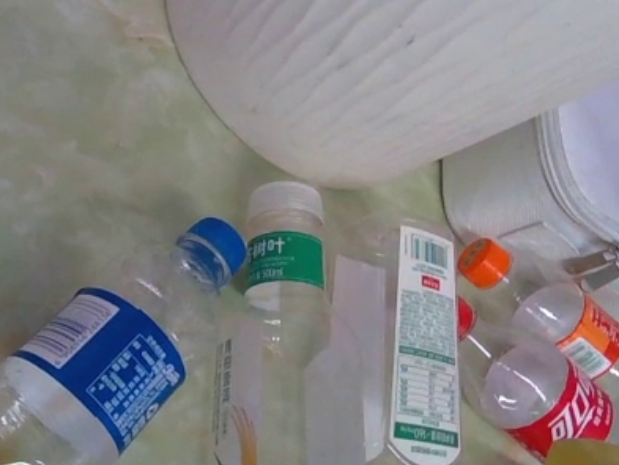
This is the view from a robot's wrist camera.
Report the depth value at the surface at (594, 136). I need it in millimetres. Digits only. 438
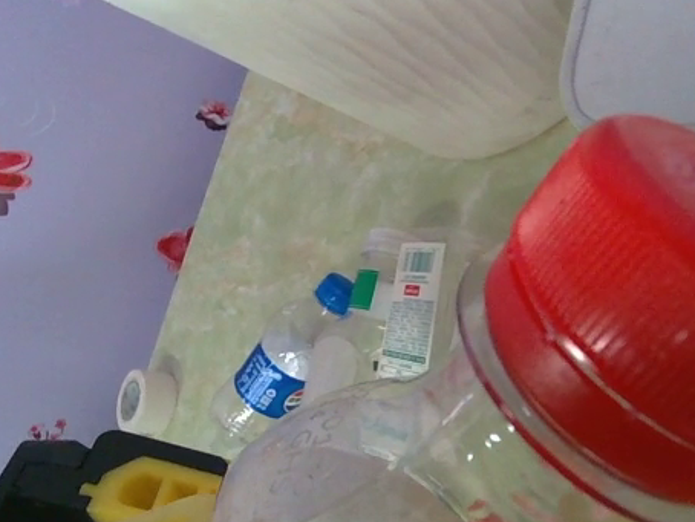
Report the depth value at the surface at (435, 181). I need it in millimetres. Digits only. 441
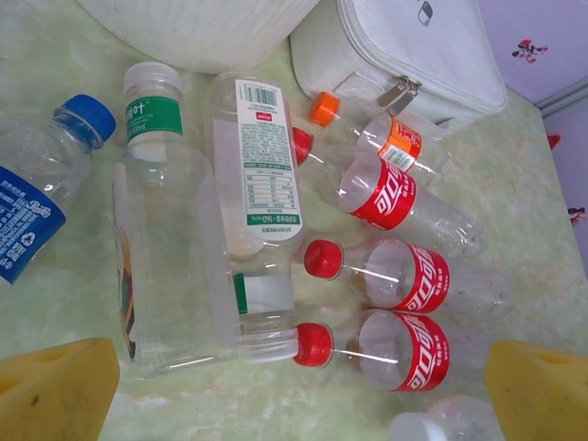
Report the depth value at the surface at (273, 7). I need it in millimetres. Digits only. 269
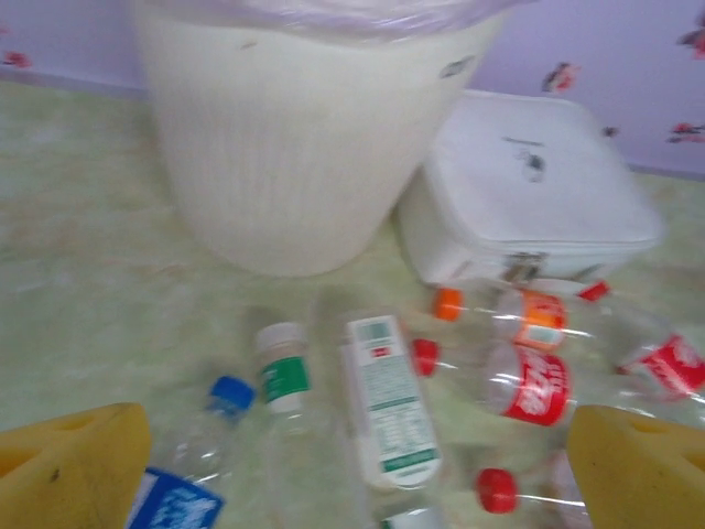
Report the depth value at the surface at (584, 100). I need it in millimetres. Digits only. 588
